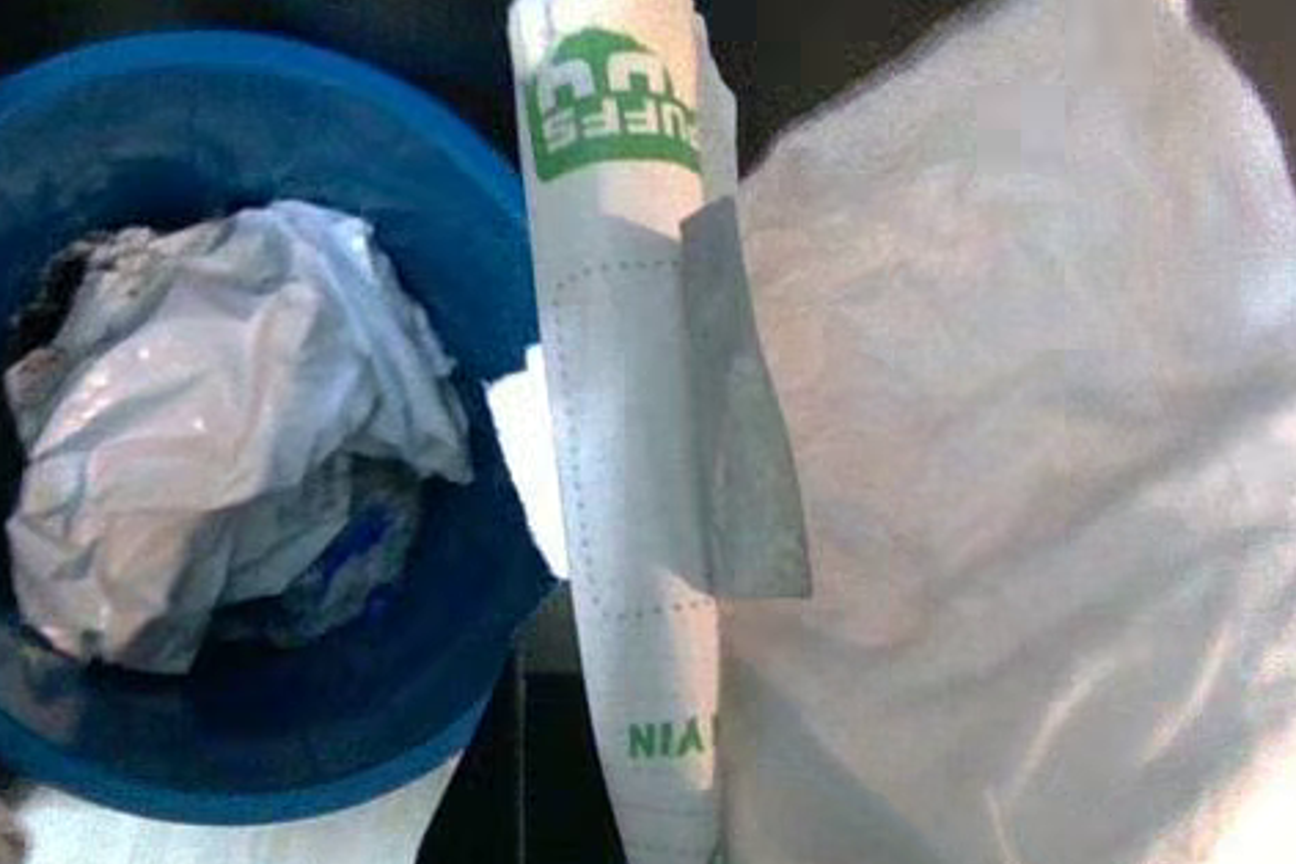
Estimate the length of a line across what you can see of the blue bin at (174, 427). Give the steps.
Actual size: about 32.3 cm
Edge pixels: (150, 37), (199, 822)
Size in the image = sqrt((199 - 150)^2 + (822 - 37)^2) = 787 px
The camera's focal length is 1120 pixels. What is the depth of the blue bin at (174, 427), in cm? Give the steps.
Depth = focal length * actual size / size in the image = 1120 * 32.3 / 787 = 46.0 cm
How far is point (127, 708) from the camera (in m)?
0.515
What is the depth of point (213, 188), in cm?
55.9
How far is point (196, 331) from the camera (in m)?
0.545
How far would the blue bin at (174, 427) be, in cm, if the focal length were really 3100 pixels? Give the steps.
Depth = focal length * actual size / size in the image = 3100 * 32.3 / 787 = 127.2 cm
